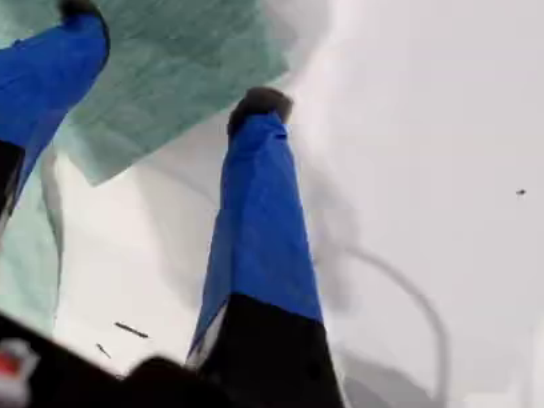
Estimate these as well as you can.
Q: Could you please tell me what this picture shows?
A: It shows two gripper fingers wrapped in blue material with dark tips, held over a white surface with pale green, cloth-like material on it.
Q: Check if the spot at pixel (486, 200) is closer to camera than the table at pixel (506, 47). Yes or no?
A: no
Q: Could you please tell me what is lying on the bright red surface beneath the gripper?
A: The surface is actually white, not red, and pale green sheets and small dark bits are lying on it.
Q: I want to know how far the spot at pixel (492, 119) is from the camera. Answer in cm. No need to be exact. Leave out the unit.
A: 18
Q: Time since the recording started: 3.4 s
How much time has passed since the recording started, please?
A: 3.4 seconds
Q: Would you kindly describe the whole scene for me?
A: The view looks down on a white surface, with pale green sheets of what looks like cloth or paper towards the left. Two blue-wrapped gripper fingers with black lower parts reach into the view, and a few small dark bits are scattered on the surface. Soft shadows fall across the white area.
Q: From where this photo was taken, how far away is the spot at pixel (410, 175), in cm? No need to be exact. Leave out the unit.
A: 19
